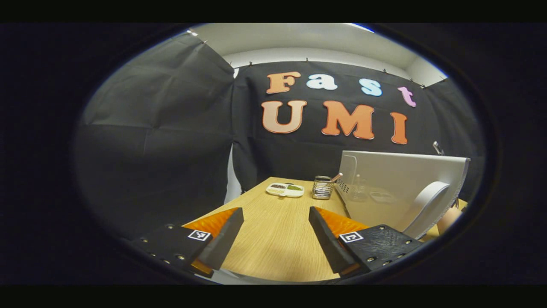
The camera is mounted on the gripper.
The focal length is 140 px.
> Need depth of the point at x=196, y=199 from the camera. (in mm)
about 751 mm
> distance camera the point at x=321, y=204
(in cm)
about 47.5 cm
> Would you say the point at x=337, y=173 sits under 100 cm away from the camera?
yes
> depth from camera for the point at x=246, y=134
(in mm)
about 1087 mm
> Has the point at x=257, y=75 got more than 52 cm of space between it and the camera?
yes
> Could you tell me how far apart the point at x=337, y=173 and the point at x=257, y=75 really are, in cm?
about 113.5 cm
